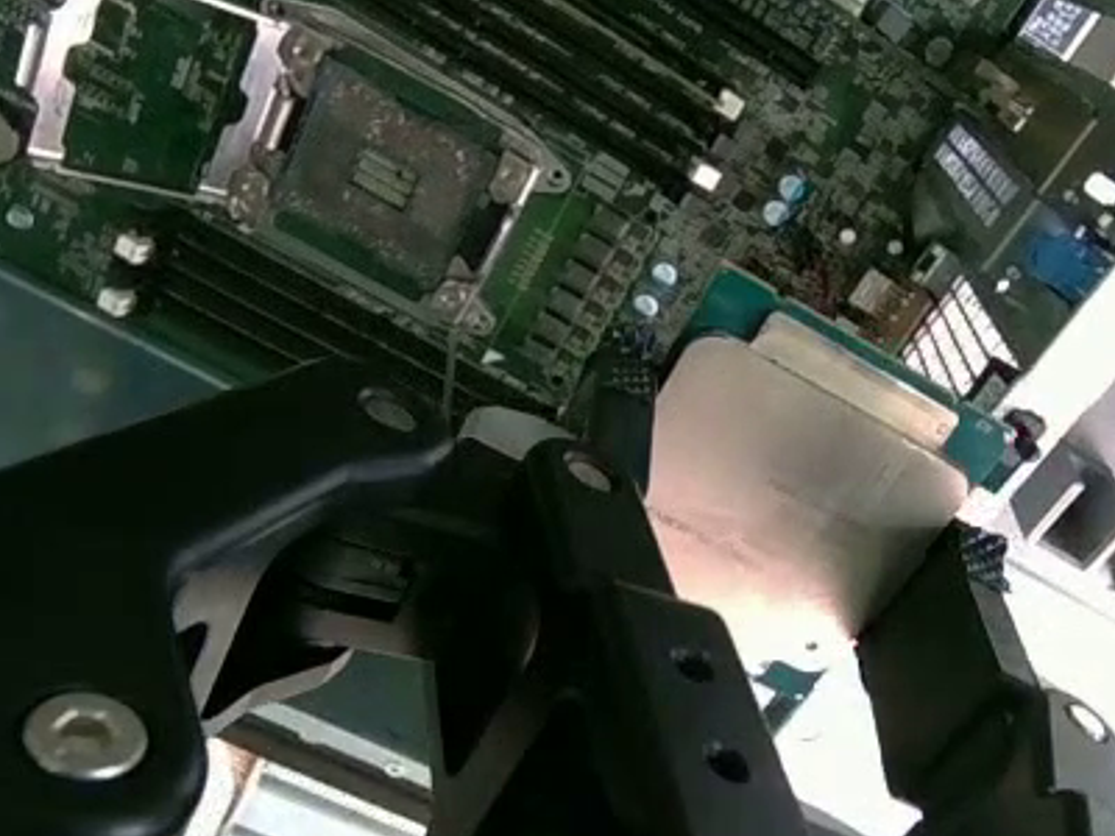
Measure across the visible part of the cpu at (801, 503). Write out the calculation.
Real size ≈ 4.1 cm
Edges: (653, 415), (914, 570)
Size in the image = sqrt((914 - 653)^2 + (570 - 415)^2) = 304 px
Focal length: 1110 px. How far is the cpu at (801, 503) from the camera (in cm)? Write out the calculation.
Depth = focal length * real size / size in the image = 1110 * 4.1 / 304 = 15.0 cm
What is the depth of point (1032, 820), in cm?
10.2
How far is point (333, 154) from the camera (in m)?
0.347
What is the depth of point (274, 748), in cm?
28.3
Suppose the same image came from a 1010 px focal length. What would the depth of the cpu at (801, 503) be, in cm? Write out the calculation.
Depth = focal length * real size / size in the image = 1010 * 4.1 / 304 = 13.6 cm
